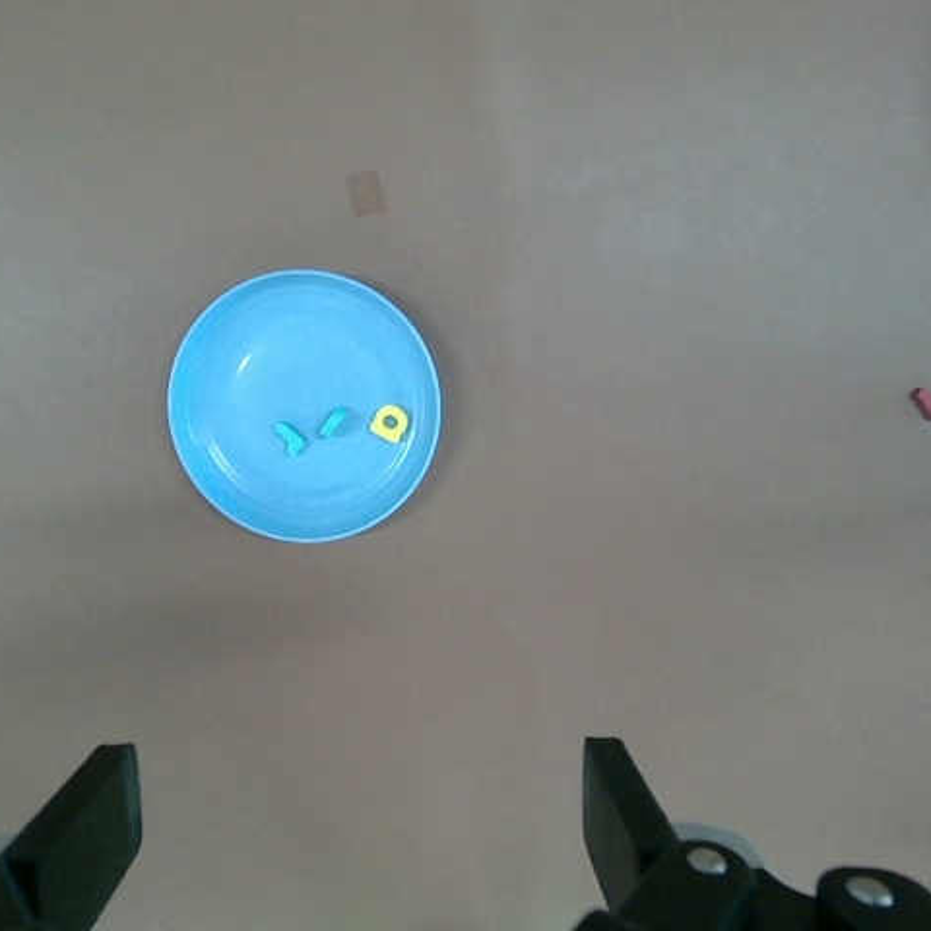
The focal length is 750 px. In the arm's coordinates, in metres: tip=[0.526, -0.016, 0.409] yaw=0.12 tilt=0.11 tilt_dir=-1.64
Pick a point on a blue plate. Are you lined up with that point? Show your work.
Blue plate: pixel (293, 348)
Where the gripper would land: (410, 452)
Gap right in the picture ≈ -0.084 m
Gap up in the picture ≈ 0.079 m
Picture right, in the arm's axes = (cos(yaw), sin(yaw)) = (cos(0.12), sin(0.12)) = (0.993, 0.120)
Picture up, in the arm's axes = (-sin(yaw), cos(yaw)) = (-0.120, 0.993)
Move = gap right × picture right + gap up × picture up = -0.084 × (0.993, 0.120) + 0.079 × (-0.120, 0.993) = (-0.093, 0.068) m
Target = tip + move = (0.526, -0.016) + (-0.093, 0.068) = (0.433, 0.052) m
Distance to move = √((-0.093)² + 0.068²) = 0.115 m
Lined up (within 0.02 m)? 0.115 ≥ 0.02, so no
